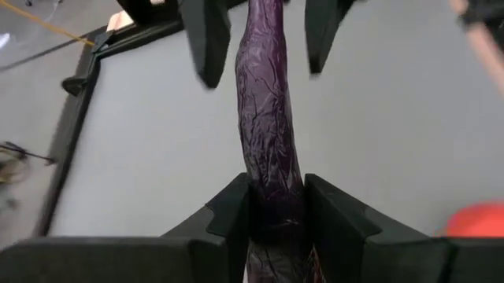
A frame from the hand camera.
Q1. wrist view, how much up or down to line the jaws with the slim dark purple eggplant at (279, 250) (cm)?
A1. 1.0 cm down

